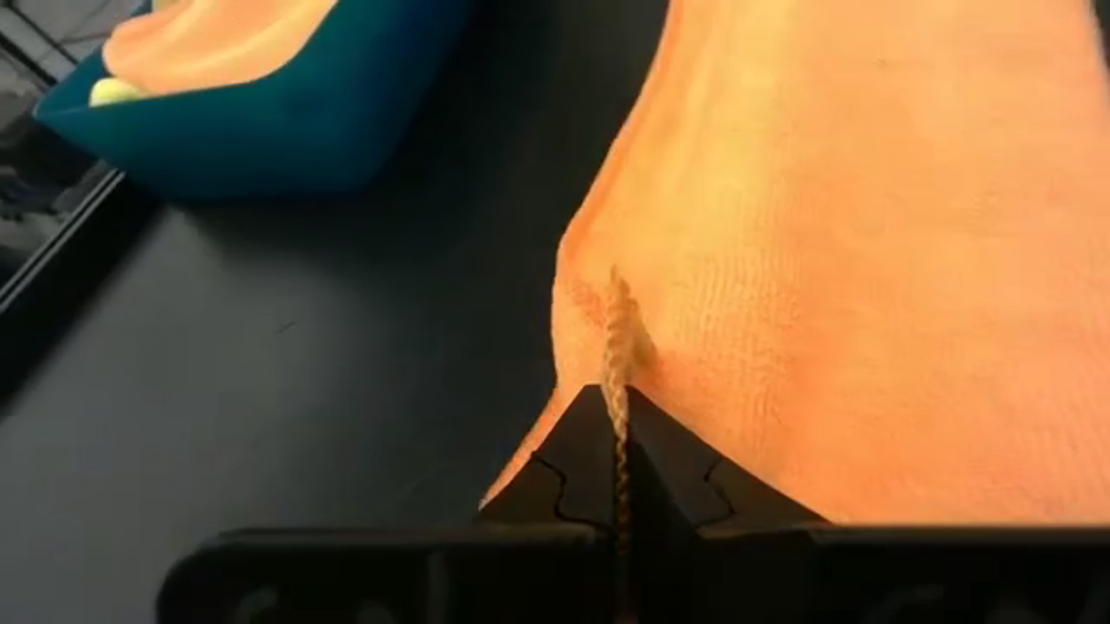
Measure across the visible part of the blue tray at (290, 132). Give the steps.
Physical span: about 18.7 cm
Opposite edges: (37, 114), (425, 90)
Apparent span = sqrt((425 - 37)^2 + (114 - 90)^2) = 389 px
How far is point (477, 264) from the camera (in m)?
0.215
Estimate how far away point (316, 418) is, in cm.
19.2
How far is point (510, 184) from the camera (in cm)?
23.9
